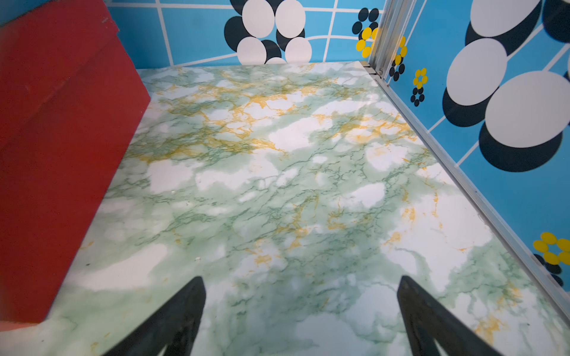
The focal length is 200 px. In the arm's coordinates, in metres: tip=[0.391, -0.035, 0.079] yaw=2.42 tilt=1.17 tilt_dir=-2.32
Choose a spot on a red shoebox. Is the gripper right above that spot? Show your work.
Red shoebox: at (74, 101)
Where the gripper would land: (289, 311)
Error right in the picture ≈ -0.180 m
Error up in the picture ≈ 0.120 m
Picture right, in the arm's axes = (cos(yaw), sin(yaw)) = (cos(2.42), sin(2.42)) = (-0.751, 0.661)
Picture up, in the arm's axes = (-sin(yaw), cos(yaw)) = (-0.661, -0.751)
Move = error right * picture right + error up * picture up = -0.180 * (-0.751, 0.661) + 0.120 * (-0.661, -0.751) = (0.056, -0.209) m
Goal = tip + move = (0.391, -0.035) + (0.056, -0.209) = (0.447, -0.244) m
Length of the move = sqrt(0.056^2 + (-0.209)^2) = 0.216 m
Lined up (within 0.02 m)? 0.216 >= 0.02, so no
